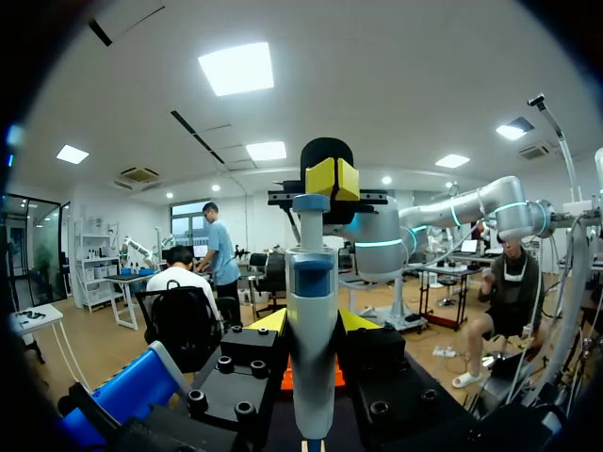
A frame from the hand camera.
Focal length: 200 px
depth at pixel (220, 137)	2346 millimeters
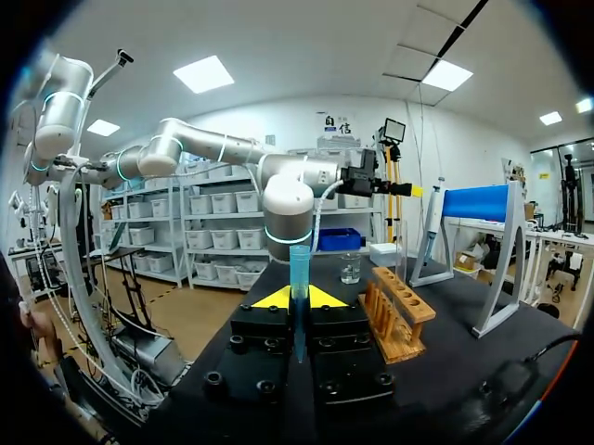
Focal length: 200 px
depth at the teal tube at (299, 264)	100 millimeters
